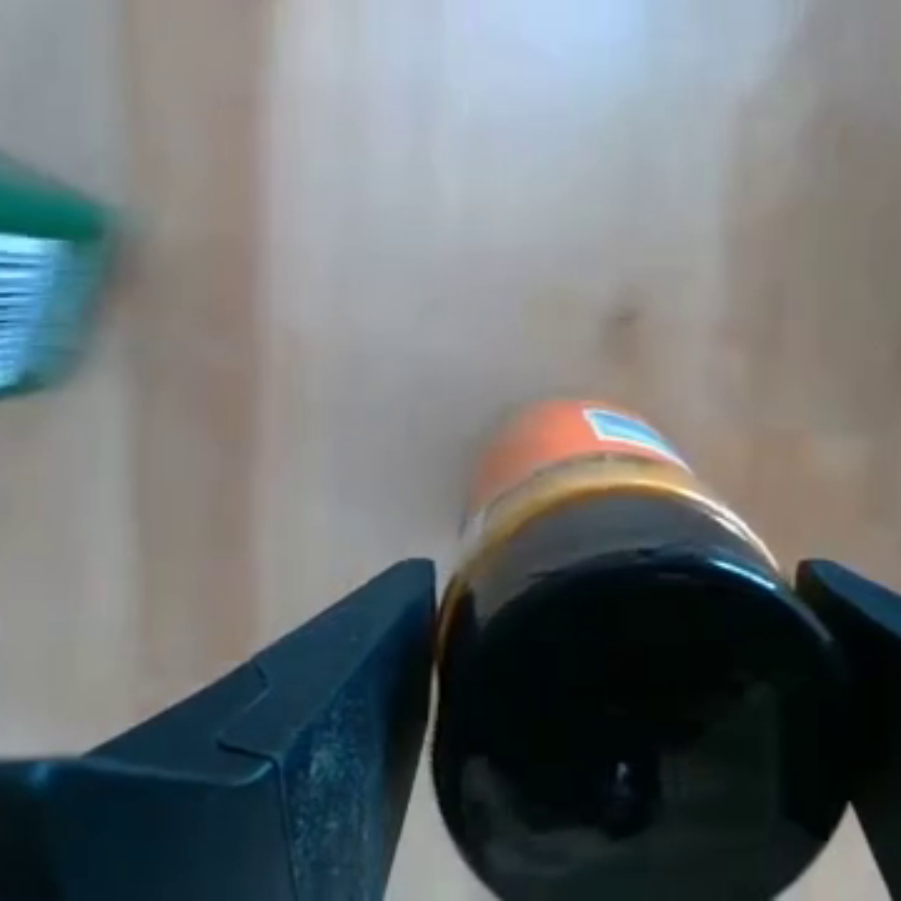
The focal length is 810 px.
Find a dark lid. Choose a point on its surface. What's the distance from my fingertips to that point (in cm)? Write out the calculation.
Where the fingertips would meet: at (622, 591), depth ~ 10.9 cm
Dark lid: at (641, 739), depth ~ 7.9 cm
Forward = object depth - fingertip depth = 7.9 - 10.9 = -3.0 cm
Right of the fingertips ~ -0.1 cm
Down from the fingertips ~ 1.0 cm
Distance = sqrt(forward**2 + right**2 + down**2) = sqrt((-3.0)**2 + (-0.1)**2 + 1.0**2) = 3.2 cm
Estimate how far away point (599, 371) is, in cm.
18.4
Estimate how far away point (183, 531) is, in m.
0.187
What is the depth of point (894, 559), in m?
0.196
